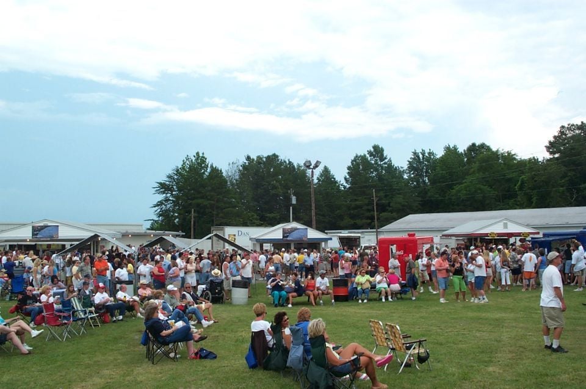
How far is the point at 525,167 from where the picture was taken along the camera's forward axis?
243 ft

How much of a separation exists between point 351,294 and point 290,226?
68.9 ft

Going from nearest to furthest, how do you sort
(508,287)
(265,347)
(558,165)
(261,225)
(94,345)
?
(265,347) → (94,345) → (508,287) → (558,165) → (261,225)

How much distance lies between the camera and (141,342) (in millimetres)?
9805

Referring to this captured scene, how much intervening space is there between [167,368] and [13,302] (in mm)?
11892

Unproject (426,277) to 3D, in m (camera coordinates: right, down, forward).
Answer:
(4.89, 3.03, 19.77)

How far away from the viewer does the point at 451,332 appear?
10.4 m

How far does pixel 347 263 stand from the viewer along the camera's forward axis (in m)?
19.9

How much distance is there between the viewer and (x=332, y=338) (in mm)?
10172

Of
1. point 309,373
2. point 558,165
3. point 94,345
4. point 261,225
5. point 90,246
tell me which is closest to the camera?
point 309,373

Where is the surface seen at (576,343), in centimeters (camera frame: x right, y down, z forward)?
(474, 249, 905)

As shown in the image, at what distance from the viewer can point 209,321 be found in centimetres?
1246

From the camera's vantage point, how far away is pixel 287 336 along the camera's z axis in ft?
25.5

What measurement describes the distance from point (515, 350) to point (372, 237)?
39.4 meters

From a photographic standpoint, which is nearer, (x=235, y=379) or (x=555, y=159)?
(x=235, y=379)

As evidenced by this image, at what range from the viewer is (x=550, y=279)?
27.6 ft

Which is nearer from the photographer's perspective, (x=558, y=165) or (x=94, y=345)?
(x=94, y=345)

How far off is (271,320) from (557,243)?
49.7ft

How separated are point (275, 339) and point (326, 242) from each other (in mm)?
34721

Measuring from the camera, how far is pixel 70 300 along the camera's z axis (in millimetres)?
11688

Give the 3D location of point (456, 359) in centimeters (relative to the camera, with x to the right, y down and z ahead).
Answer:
(246, 248, 816)

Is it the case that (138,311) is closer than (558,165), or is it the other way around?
(138,311)

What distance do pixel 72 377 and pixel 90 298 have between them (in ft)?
18.2
